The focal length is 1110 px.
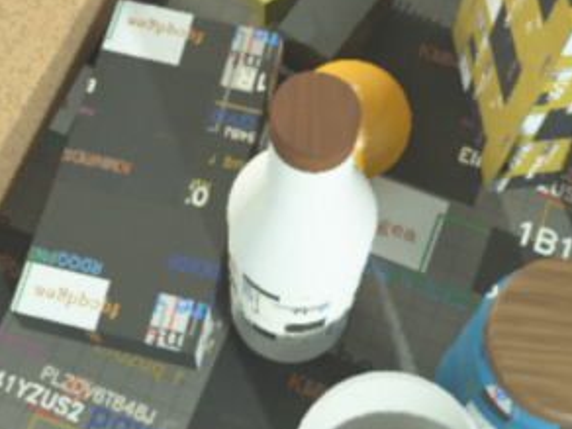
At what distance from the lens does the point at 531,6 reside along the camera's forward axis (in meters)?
0.484

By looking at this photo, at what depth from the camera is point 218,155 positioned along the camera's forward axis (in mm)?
564

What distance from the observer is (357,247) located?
435mm

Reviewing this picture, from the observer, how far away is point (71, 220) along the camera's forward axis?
549 millimetres

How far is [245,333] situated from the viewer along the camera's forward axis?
55.4cm

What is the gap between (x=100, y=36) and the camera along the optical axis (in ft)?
2.051

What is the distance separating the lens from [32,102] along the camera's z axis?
566 mm
